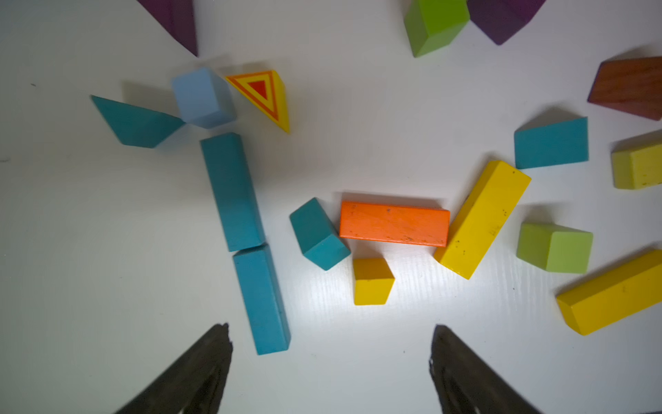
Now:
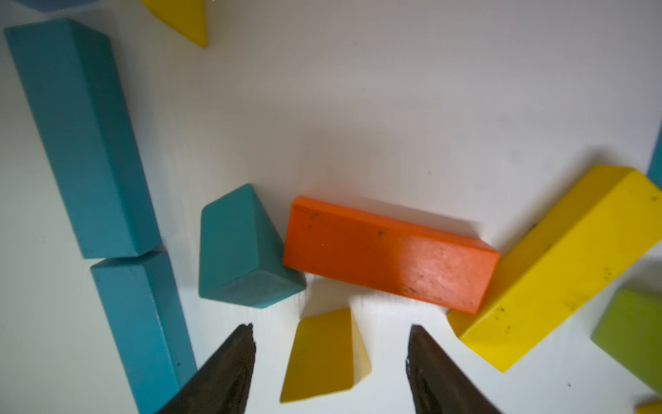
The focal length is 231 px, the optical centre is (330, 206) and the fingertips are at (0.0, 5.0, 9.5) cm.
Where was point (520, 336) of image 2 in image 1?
[471, 255]
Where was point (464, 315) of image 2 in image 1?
[439, 248]
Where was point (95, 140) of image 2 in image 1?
[241, 186]
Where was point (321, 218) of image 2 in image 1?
[357, 207]
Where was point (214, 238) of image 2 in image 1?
[301, 227]
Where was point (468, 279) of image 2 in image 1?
[437, 228]
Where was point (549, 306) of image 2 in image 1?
[481, 235]
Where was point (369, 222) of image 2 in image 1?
[381, 205]
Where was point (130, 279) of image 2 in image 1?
[255, 259]
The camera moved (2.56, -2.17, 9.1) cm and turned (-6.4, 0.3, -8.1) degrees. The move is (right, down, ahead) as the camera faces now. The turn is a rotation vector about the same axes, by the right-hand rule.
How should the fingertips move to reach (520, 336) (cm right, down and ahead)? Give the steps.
Same point in image 1: (471, 255)
Lens distortion: small
Without the rotation = (471, 255) rotated by (6.4, -0.3, 8.1) degrees = (460, 247)
Disparity in y = 247 - 336 = -89 px
Pixels from centre = 247 - 206 = 41 px
Depth = (focal length * move down - pixels from centre * move ahead) / disparity = (231 * (-2.17) - 41 * 9.1) / (-89) = (-501.27 - 373.1) / (-89) = -874.37 / (-89) = 9.8 cm
Right of the camera: about 8.1 cm
Down from the camera: about 5.2 cm
From the fingertips = (right, down, depth) - fingertips = (8.1, 5.2, 9.8) - (0.0, 5.0, 9.5) = (8.1, 0.2, 0.3) cm
If I closed now, would that point be between the fingertips? no
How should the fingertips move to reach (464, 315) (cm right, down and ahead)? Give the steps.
Same point in image 1: (439, 248)
Lens distortion: small
Without the rotation = (439, 248) rotated by (6.4, -0.3, 8.1) degrees = (431, 236)
Disparity in y = 236 - 315 = -79 px
Pixels from centre = 236 - 206 = 30 px
Depth = (focal length * move down - pixels from centre * move ahead) / disparity = (231 * (-2.17) - 30 * 9.1) / (-79) = (-501.27 - 273) / (-79) = -774.27 / (-79) = 9.8 cm
Right of the camera: about 5.7 cm
Down from the camera: about 4.3 cm
From the fingertips = (right, down, depth) - fingertips = (5.7, 4.3, 9.8) - (0.0, 5.0, 9.5) = (5.7, -0.7, 0.3) cm
If I closed now, would that point be between the fingertips? no
